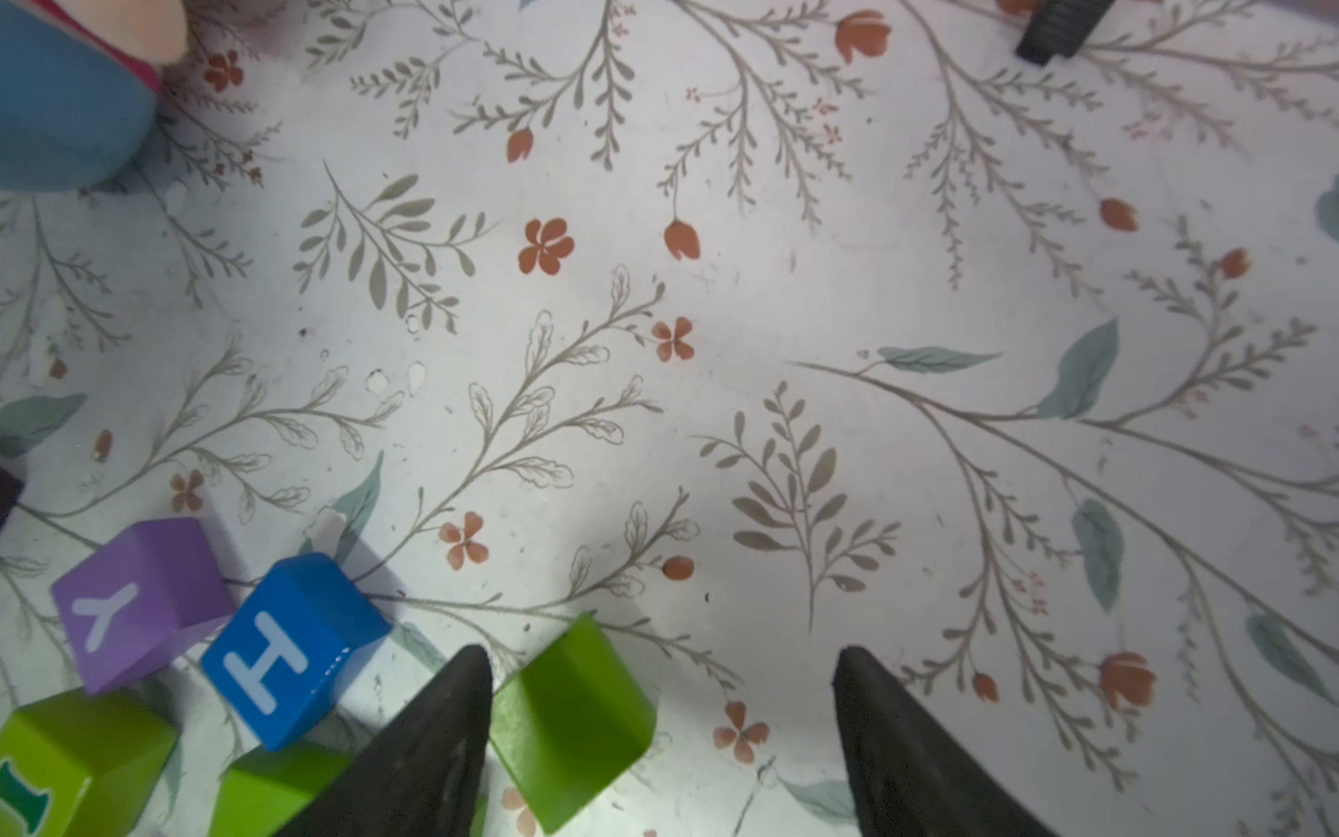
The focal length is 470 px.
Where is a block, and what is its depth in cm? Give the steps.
Position in the image: (286, 655)
Opposite edges: (241, 607), (341, 687)
Span in pixels = √((341 − 241)² + (687 − 607)²) = 128 px
True span ≈ 3.1 cm
Depth = focal length × true span ÷ span in pixels = 470 × 3.1 ÷ 128 = 11.4 cm
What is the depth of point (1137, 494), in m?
0.112
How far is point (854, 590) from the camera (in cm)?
11.6
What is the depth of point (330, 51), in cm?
15.2
